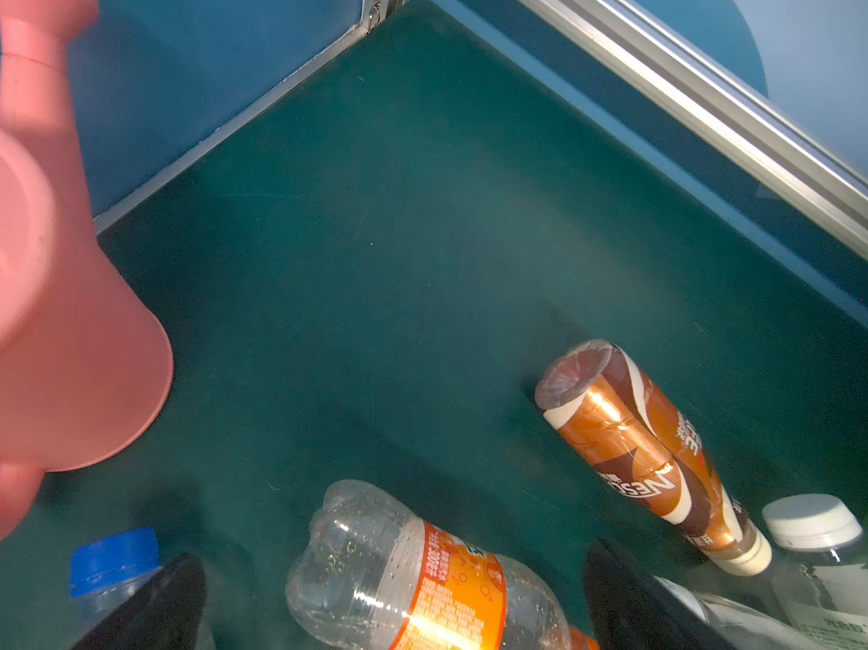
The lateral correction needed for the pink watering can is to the left.
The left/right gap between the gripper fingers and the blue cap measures 4 in to the left.
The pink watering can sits 4 in from the camera.
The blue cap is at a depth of 6 in.
